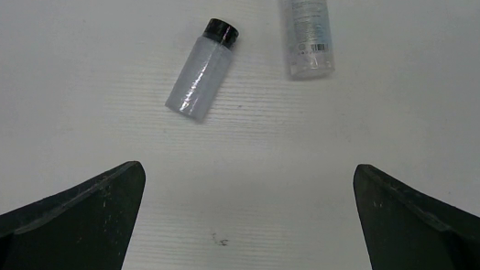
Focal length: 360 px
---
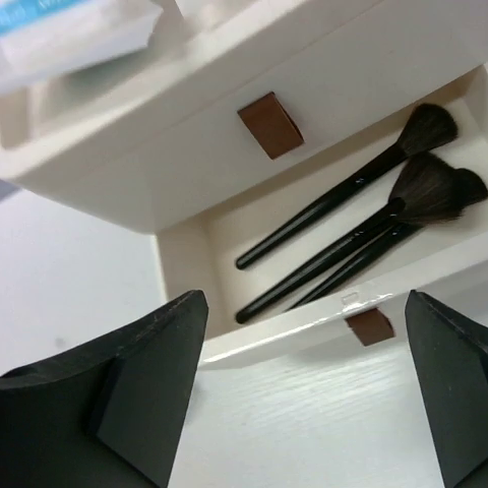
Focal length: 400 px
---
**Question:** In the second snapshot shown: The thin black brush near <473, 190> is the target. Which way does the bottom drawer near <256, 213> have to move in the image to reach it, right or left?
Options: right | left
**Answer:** right

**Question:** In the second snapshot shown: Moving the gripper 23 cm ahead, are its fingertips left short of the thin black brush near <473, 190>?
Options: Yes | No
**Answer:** No

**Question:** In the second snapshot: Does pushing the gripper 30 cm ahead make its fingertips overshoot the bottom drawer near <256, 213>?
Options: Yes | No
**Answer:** Yes

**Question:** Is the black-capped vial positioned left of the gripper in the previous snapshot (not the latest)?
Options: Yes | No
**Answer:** Yes

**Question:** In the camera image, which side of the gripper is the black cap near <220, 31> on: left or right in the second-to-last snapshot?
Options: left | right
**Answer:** left

